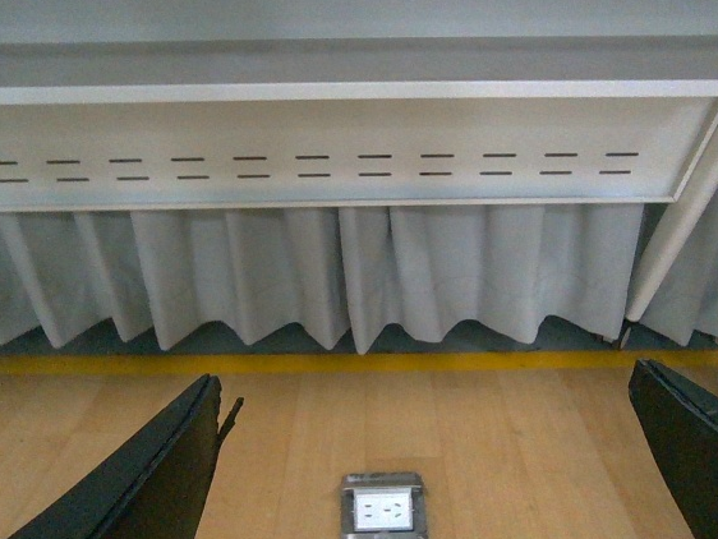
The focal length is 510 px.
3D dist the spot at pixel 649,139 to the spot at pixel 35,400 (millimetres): 1063
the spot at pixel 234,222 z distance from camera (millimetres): 824
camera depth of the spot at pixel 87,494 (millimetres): 69
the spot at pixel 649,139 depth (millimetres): 690
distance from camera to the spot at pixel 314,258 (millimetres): 845
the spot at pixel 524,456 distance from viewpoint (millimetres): 771
